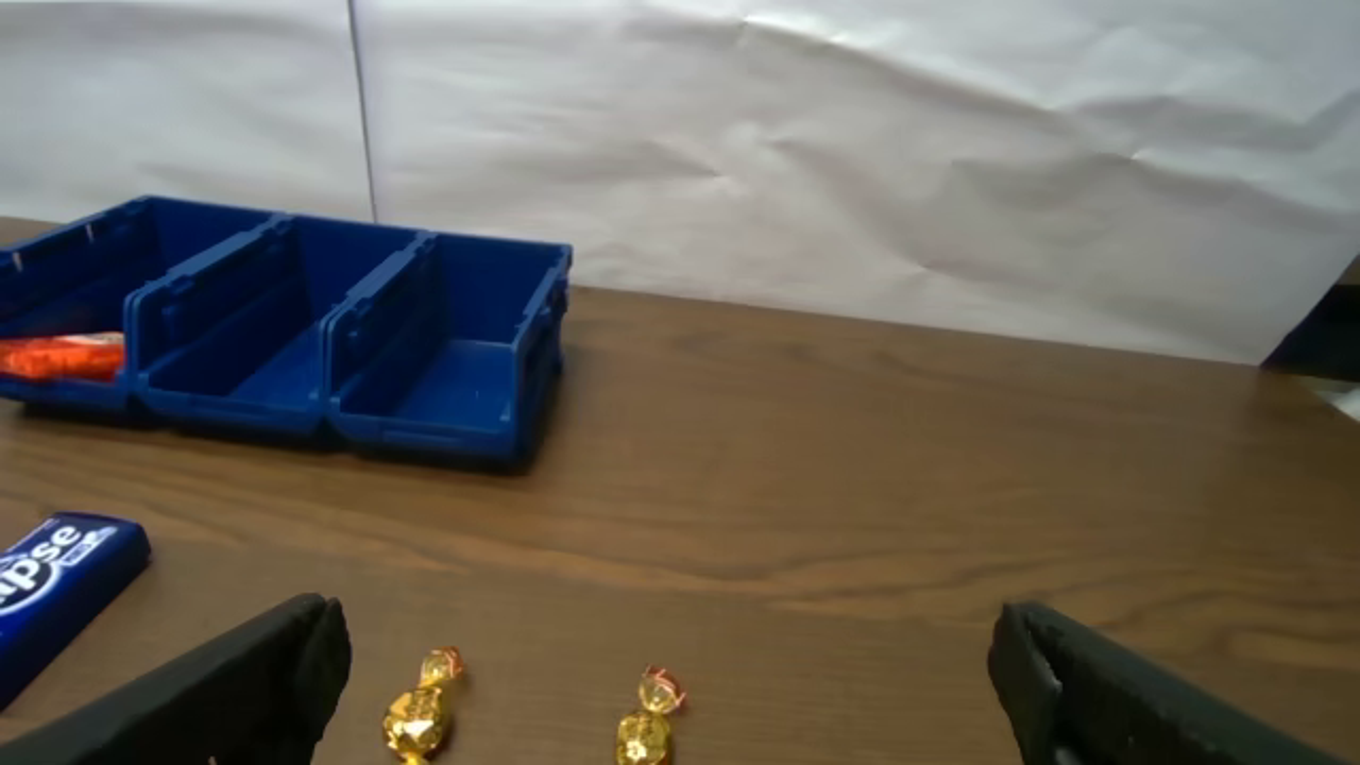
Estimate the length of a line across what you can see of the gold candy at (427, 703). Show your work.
True size ≈ 1.9 cm
Endpoints: (411, 691), (452, 722)
Size in pixels = √((452 - 411)² + (722 - 691)²) = 51 px
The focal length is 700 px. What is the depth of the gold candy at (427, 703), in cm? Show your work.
Depth = focal length · true size / size in pixels = 700 · 1.9 / 51 = 26.1 cm
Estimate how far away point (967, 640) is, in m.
0.319
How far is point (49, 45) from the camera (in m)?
0.547
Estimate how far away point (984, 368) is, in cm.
56.7
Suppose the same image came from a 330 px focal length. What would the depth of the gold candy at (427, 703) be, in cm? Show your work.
Depth = focal length · true size / size in pixels = 330 · 1.9 / 51 = 12.3 cm
